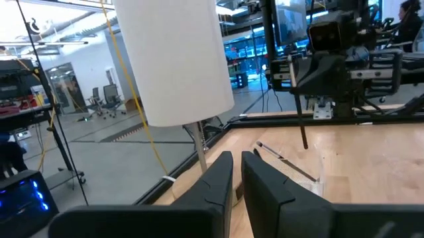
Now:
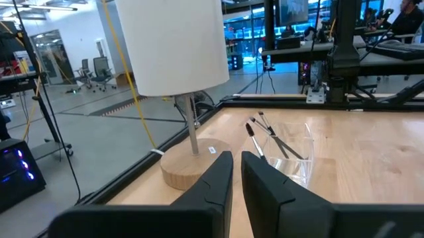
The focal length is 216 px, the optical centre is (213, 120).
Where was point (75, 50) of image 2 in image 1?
[86, 80]
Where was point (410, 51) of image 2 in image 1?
[413, 60]
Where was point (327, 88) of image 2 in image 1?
[333, 104]
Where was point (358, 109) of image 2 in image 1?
[367, 122]
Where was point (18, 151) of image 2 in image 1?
[34, 182]
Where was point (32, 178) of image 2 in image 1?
[46, 208]
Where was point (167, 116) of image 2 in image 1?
[176, 138]
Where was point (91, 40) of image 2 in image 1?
[101, 69]
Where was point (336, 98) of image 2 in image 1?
[343, 113]
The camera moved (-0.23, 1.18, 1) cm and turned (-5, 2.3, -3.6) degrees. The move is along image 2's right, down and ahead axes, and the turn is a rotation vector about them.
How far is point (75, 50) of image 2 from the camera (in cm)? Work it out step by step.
In image 1: (86, 80)
Lens distortion: small
Without the rotation = (86, 80) rotated by (5, -2.3, 3.6) degrees = (75, 50)
Shift in x = 75 - 75 = 0 px, too small to triangulate
Estimated depth ≈ 523.0 cm
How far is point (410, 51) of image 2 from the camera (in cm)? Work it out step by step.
In image 1: (413, 60)
Lens distortion: small
Without the rotation = (413, 60) rotated by (5, -2.3, 3.6) degrees = (406, 54)
Shift in x = 406 - 410 = -4 px, too small to triangulate
Estimated depth ≈ 81.5 cm
